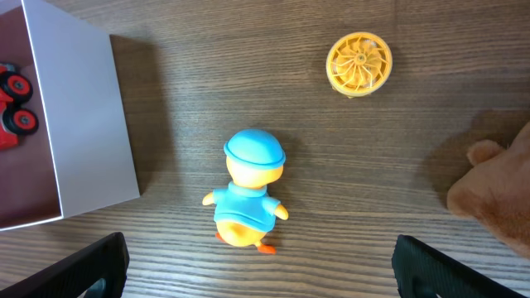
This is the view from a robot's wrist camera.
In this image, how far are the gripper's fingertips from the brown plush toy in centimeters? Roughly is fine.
Around 17 centimeters, I'd say.

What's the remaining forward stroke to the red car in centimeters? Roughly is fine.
The red car is 22 centimeters ahead.

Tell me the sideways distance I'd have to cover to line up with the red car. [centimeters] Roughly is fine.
Something like 28 centimeters to the left.

